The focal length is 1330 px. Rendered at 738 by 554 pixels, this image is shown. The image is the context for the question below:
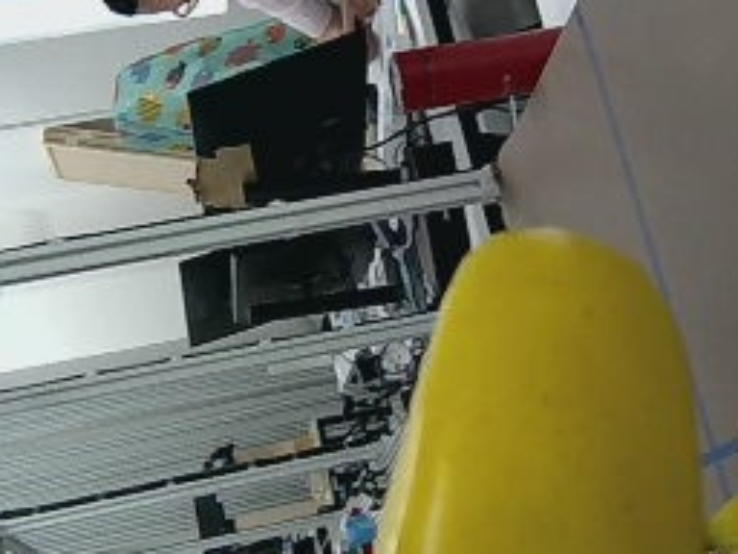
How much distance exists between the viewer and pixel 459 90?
1358mm

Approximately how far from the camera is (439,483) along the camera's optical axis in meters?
0.147

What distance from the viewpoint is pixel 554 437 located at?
14.5cm

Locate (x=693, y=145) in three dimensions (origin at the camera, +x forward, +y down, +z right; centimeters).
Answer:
(95.6, -9.5, 23.4)

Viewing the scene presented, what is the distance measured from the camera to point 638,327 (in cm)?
16.5

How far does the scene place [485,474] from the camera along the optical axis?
0.144 metres

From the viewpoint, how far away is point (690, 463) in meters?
0.149

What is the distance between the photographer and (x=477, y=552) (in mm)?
138

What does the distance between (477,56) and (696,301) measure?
0.448 meters

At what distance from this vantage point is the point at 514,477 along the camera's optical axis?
0.467 ft

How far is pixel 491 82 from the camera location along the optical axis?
1.361 meters

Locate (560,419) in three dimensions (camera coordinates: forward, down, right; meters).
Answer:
(0.147, 0.016, 0.021)

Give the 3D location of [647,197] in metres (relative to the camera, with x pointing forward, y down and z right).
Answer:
(1.066, -0.064, 0.224)
